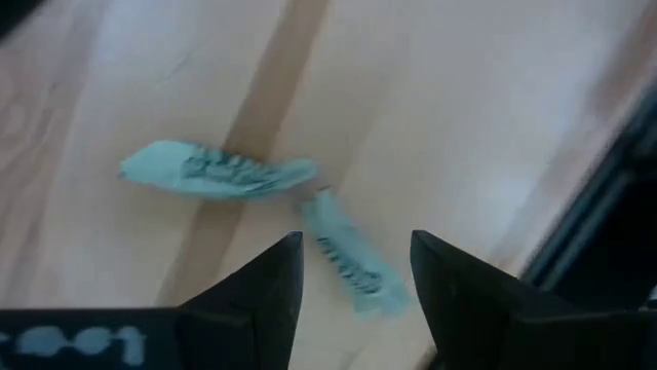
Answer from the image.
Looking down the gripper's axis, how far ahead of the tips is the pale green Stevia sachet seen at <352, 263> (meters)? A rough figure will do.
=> 0.02 m.
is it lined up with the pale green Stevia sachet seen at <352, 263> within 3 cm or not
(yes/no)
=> Yes.
